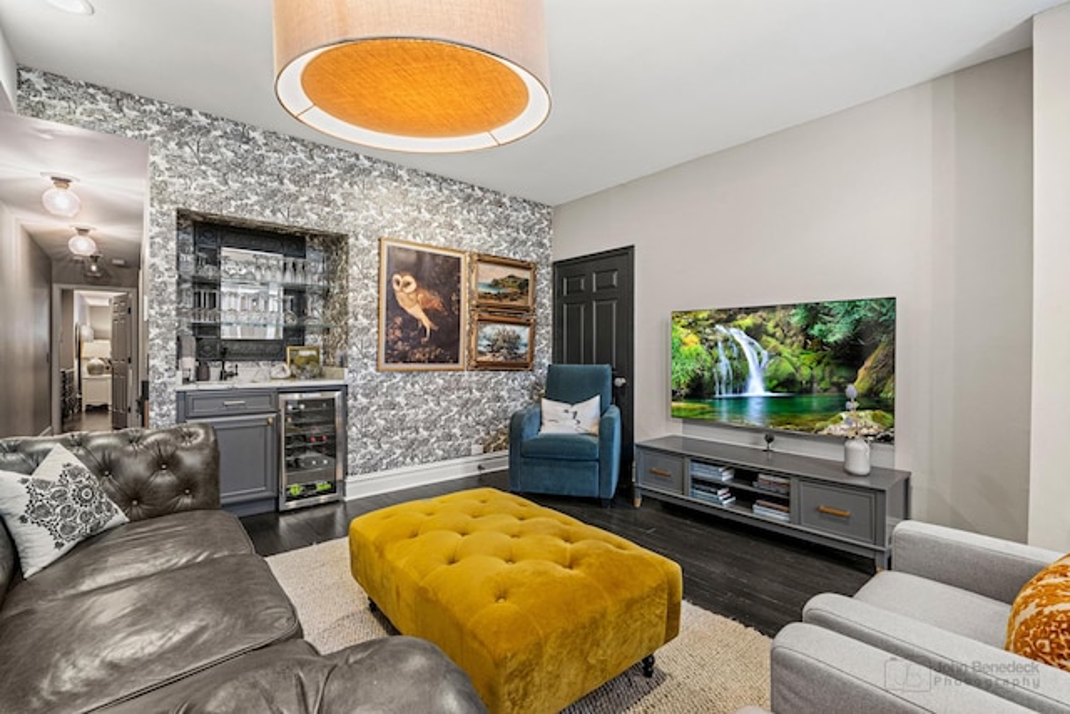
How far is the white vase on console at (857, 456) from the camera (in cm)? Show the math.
Opposite edges: (858, 436), (858, 476)
Physical span ≈ 23.2 cm
Apparent span = 476 - 436 = 40 px
Focal length ≈ 470 px
Depth = focal length × physical span / apparent span = 470 × 23.2 / 40 = 272.6 cm
